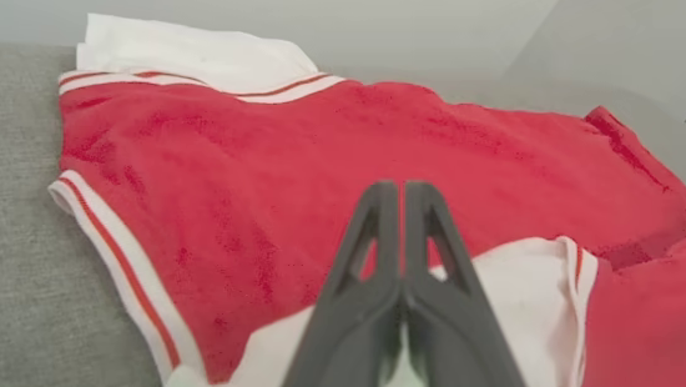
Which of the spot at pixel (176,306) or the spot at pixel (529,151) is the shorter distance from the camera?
spot at pixel (176,306)
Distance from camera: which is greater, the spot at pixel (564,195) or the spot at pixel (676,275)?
spot at pixel (564,195)
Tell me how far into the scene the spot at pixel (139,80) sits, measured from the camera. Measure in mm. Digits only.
304
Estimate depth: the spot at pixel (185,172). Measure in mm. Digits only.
268
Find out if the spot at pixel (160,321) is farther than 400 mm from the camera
no
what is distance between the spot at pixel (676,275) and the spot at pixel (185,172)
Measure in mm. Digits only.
237
